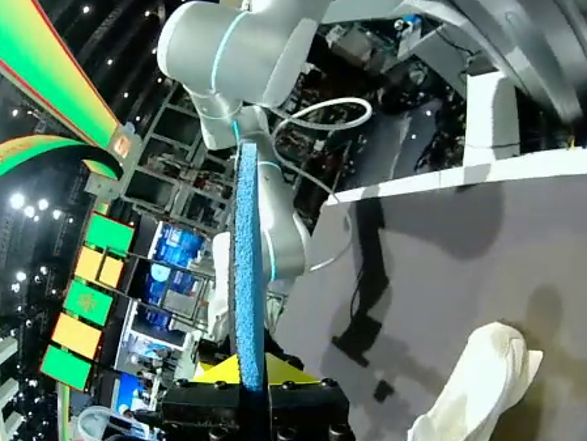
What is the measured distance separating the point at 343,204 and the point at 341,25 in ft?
5.443

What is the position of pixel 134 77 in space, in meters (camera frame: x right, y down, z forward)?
(-3.806, -3.717, 5.414)

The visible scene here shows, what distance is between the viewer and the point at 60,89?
9.980ft

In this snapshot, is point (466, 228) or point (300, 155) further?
point (300, 155)

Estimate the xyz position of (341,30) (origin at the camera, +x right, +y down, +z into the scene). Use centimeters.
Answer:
(40.5, -148.2, 176.4)

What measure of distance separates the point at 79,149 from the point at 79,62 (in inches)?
74.21

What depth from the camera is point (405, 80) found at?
201.5cm

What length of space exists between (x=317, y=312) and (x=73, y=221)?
22.954ft

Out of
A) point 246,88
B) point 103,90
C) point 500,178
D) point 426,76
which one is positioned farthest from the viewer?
point 103,90

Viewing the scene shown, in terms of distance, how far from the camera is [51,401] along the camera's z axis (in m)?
3.901

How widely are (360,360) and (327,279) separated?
310 mm

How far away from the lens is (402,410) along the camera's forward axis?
35.9 cm

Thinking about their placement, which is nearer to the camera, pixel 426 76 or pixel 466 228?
pixel 466 228

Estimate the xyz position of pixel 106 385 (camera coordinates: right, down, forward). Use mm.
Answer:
(-4568, 3950, 4747)

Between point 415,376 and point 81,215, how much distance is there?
7.397 meters

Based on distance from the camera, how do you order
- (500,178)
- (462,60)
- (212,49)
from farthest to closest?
1. (462,60)
2. (500,178)
3. (212,49)

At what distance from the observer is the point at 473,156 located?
69.7 centimetres

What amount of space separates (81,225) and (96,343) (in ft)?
9.693

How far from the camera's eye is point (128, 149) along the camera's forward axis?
5.811 metres

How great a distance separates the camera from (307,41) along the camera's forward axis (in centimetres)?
31.0

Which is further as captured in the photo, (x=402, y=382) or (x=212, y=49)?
(x=402, y=382)

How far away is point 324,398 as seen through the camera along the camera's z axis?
70mm

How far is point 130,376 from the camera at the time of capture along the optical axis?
4950mm
